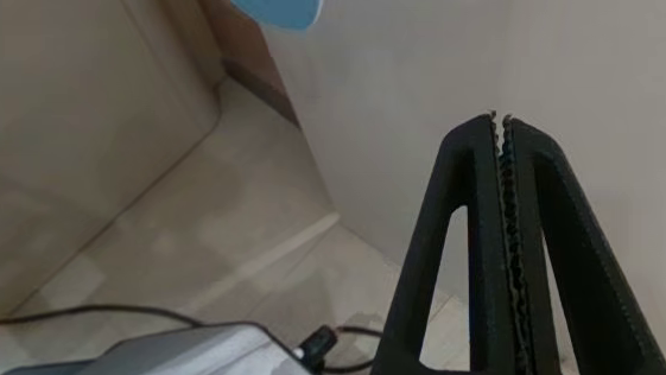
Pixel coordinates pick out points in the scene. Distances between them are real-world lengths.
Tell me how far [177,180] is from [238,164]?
0.295ft

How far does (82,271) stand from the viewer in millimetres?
1096

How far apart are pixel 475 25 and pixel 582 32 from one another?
0.267 feet

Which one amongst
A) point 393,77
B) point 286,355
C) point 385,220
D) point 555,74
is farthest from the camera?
point 385,220

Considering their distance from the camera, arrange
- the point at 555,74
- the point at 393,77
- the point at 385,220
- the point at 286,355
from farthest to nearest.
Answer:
the point at 385,220 → the point at 286,355 → the point at 393,77 → the point at 555,74

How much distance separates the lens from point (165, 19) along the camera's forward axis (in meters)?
1.05

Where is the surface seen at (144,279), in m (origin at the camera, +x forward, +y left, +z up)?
(1.067, 0.249, -0.123)

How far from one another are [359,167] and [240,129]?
1.196 feet

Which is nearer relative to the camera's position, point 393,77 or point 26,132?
point 393,77

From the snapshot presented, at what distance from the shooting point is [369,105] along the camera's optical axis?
0.69m

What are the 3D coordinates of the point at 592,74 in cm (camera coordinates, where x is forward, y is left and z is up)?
(42.7, -14.9, 6.5)

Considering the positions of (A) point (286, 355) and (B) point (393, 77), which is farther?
(A) point (286, 355)

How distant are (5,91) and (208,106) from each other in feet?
1.00

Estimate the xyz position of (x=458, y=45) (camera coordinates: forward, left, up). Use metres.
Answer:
(0.503, -0.084, 0.094)

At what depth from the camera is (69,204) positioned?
1.05 metres

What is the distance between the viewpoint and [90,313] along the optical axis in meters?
1.06

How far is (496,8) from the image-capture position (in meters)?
0.44

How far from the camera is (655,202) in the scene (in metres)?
0.49

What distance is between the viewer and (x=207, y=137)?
3.794ft

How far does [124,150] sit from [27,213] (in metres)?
0.14

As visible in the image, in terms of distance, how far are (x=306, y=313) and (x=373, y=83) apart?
0.42 metres

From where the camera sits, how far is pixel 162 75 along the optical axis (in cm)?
104.7
